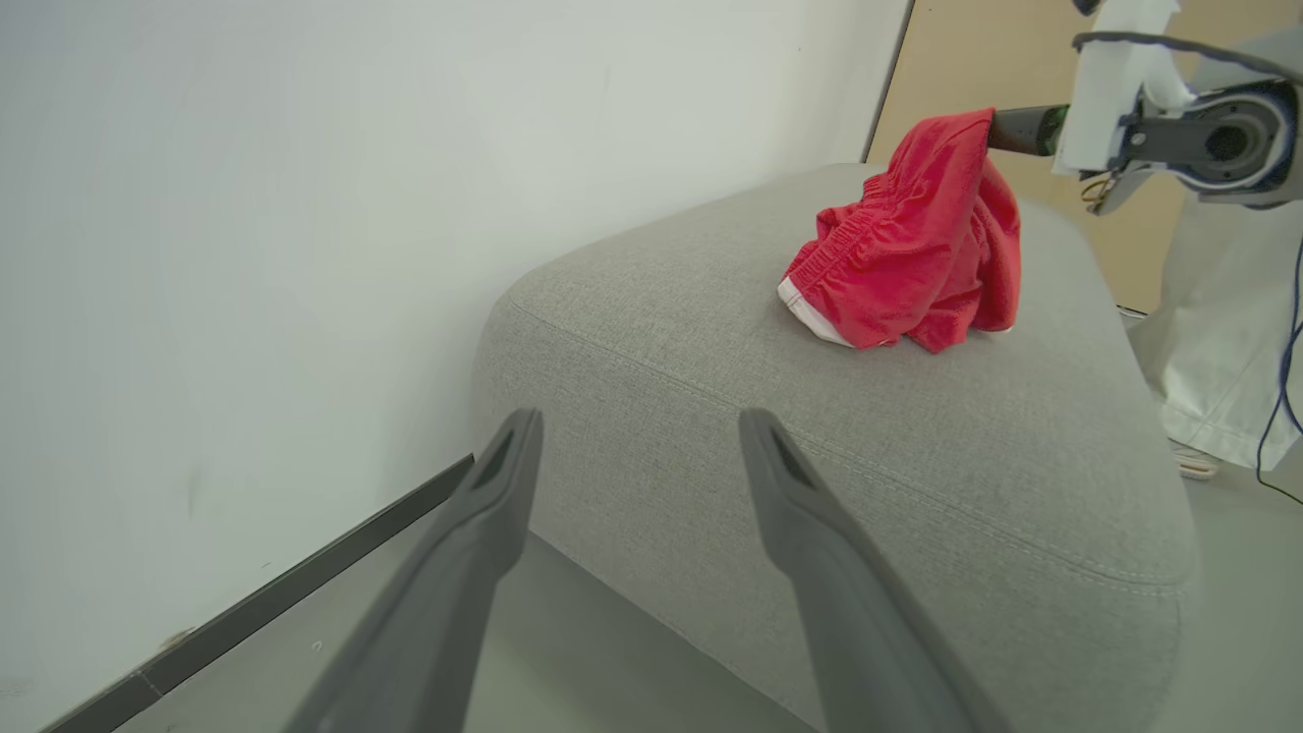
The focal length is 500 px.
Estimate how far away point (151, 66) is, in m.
0.27
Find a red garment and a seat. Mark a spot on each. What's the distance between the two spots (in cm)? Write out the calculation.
Red garment: pixel (917, 245), depth ≈ 29.0 cm
Seat: pixel (917, 468), depth ≈ 27.8 cm
Gap across the image ≈ 12.9 cm
Depth gap = 29.0 - 27.8 = 1.2 cm
Total distance = √(gap across the image² + depth gap²) = √(12.9² + 1.2²) = 13.0 cm
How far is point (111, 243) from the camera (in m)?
0.29
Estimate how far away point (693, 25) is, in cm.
65.8
